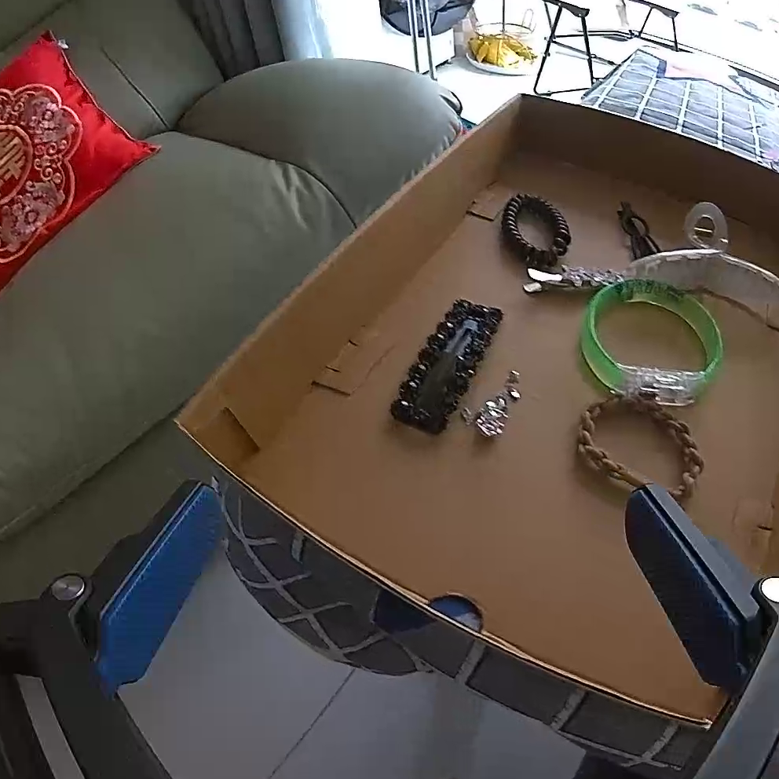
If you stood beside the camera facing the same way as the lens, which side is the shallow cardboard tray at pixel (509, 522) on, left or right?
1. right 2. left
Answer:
1
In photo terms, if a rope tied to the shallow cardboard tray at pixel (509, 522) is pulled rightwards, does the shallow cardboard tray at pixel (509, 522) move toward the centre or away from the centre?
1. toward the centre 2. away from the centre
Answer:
2
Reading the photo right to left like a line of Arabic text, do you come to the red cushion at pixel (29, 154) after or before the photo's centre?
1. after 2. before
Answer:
1
